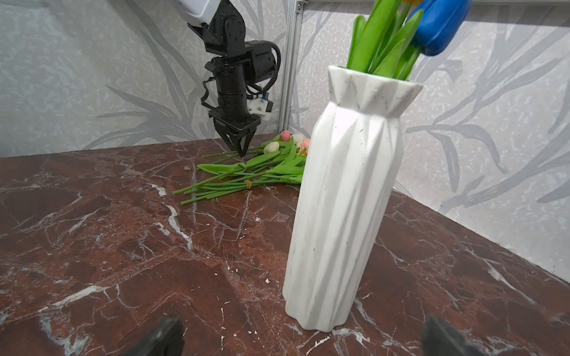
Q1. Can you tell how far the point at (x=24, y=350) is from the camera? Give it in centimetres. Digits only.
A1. 21.9

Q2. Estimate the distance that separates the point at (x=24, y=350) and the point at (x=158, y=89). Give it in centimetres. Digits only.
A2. 58.2

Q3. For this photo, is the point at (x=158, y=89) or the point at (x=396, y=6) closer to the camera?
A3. point at (x=396, y=6)

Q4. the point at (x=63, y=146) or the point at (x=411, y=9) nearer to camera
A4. point at (x=411, y=9)

